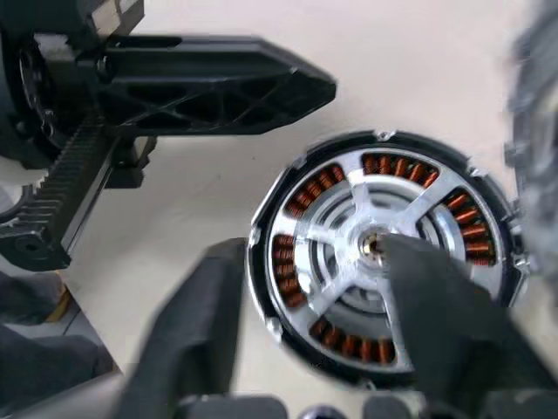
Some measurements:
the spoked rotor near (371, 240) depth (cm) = 11.3
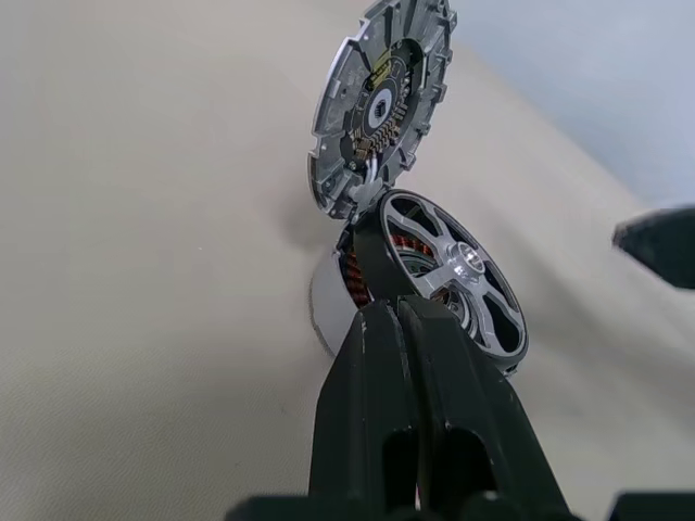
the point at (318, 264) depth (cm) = 17.1
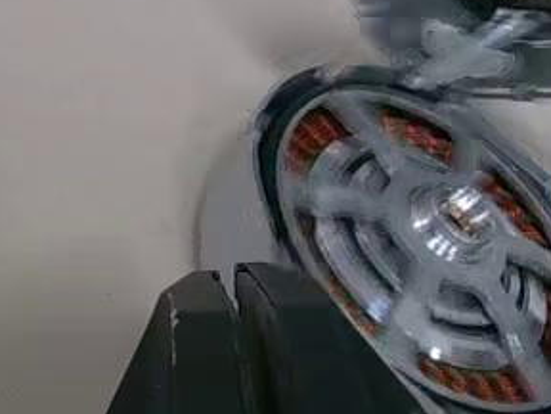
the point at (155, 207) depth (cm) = 15.4
